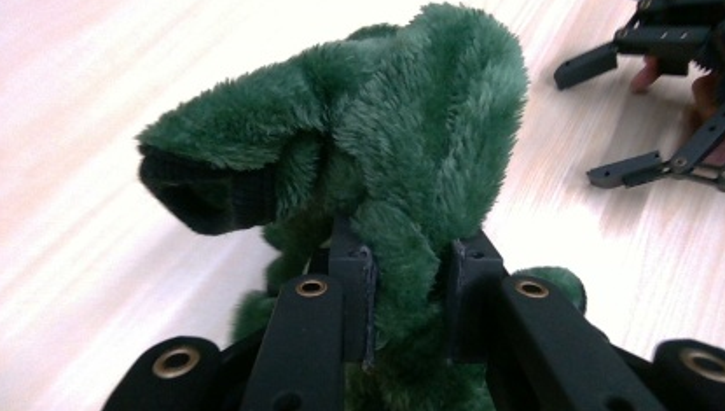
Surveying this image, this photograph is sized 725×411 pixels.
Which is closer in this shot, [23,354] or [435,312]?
[435,312]

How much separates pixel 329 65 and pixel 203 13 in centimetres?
25.8

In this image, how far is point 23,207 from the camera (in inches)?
8.65

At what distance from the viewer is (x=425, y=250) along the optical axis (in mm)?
85

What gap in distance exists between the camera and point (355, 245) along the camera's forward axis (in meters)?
0.085

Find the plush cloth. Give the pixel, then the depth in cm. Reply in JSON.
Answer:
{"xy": [388, 160], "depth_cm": 8.2}

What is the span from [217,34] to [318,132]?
239 millimetres

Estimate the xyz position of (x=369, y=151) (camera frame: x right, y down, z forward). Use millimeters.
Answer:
(2, -12, 83)

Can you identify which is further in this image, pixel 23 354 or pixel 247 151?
pixel 23 354

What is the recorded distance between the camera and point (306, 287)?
0.074m

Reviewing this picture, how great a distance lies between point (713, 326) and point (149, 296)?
332 mm

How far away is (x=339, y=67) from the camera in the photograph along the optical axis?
84mm

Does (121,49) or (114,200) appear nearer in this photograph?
(114,200)

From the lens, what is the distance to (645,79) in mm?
275

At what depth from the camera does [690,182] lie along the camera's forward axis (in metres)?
0.266

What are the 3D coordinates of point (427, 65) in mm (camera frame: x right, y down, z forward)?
(14, -30, 80)

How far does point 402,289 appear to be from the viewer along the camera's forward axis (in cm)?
8.6

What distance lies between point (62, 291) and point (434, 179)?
22.2cm
